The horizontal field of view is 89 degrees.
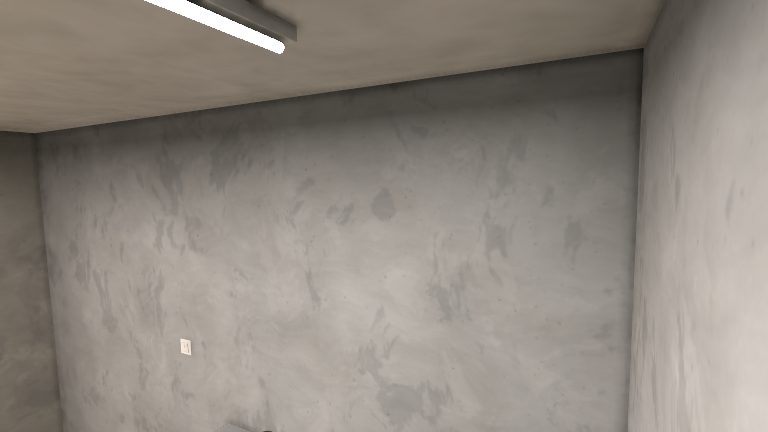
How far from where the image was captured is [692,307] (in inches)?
22.11

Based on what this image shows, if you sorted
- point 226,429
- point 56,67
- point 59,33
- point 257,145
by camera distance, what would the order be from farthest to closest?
point 226,429, point 257,145, point 56,67, point 59,33

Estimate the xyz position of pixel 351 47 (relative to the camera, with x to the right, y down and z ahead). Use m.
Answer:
(-0.092, -0.476, 1.114)

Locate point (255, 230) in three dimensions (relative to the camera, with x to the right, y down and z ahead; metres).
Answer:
(-0.630, 0.071, 1.935)

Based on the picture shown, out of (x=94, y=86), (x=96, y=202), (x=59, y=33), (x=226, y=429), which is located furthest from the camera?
(x=96, y=202)

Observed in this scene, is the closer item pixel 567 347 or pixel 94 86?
pixel 567 347

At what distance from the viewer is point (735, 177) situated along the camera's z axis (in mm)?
412

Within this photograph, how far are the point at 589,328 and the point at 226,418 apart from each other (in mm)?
1913

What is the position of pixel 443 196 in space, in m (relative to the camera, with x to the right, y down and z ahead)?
(0.223, -0.073, 1.481)

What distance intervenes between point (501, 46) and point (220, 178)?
1.497 meters

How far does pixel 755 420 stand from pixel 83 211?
327.4cm

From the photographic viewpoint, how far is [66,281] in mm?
2820

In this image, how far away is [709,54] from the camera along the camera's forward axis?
0.518 meters

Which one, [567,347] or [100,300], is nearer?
[567,347]

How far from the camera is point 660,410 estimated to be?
0.760 meters

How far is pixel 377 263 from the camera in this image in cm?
163.8

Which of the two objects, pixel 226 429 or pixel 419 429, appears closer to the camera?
pixel 419 429

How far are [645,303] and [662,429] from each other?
33.1 cm

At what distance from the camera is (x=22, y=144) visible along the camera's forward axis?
2.777 meters

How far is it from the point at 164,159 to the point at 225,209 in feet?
1.757

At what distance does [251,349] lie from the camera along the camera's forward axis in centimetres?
202.3

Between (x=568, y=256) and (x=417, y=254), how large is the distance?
53.9 centimetres

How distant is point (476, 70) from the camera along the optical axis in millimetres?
1375
